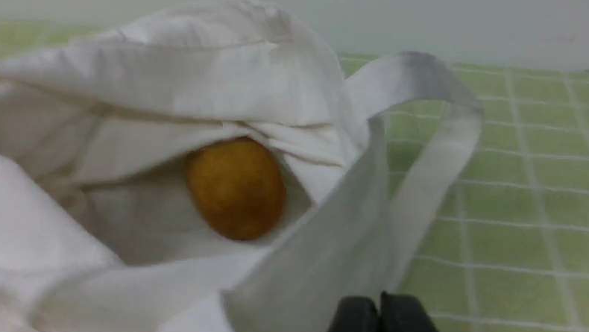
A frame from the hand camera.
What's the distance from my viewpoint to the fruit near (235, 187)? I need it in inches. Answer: 14.1in
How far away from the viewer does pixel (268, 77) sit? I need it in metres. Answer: 0.372m
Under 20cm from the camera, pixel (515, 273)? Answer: no
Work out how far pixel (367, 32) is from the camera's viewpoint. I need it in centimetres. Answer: 57.3cm
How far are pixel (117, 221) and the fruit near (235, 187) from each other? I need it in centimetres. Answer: 7.0cm
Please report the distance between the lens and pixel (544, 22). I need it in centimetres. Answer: 54.8cm
